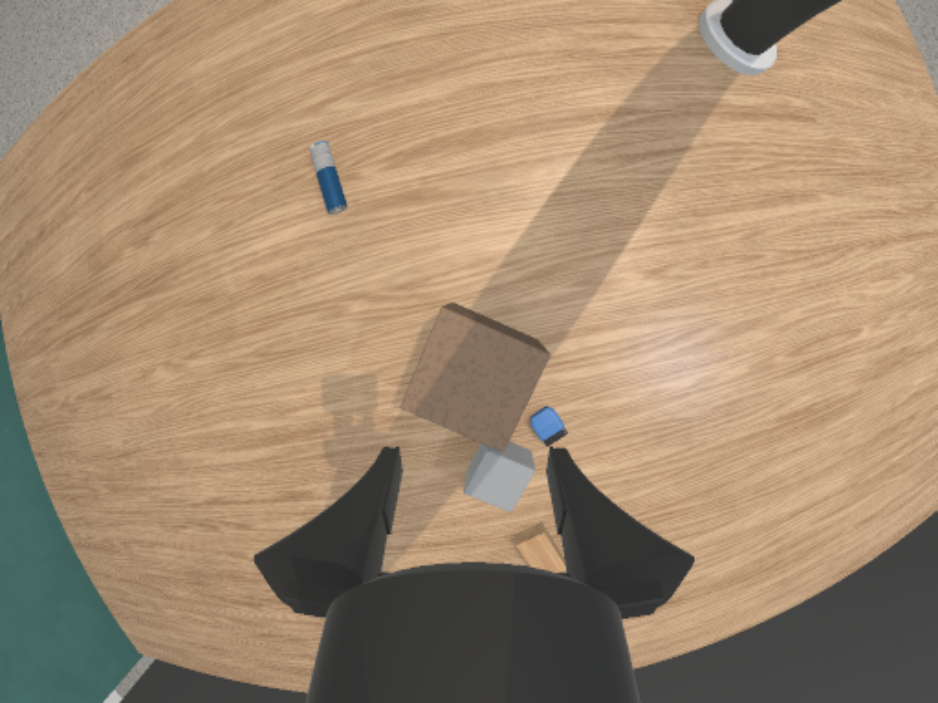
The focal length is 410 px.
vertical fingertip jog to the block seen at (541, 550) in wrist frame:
Down: 0.237 m.
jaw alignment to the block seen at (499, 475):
Right: 0.021 m, then down: 0.141 m.
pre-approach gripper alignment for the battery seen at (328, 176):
Left: 0.123 m, then up: 0.079 m.
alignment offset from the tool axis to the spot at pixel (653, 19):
Right: 0.177 m, then up: 0.253 m.
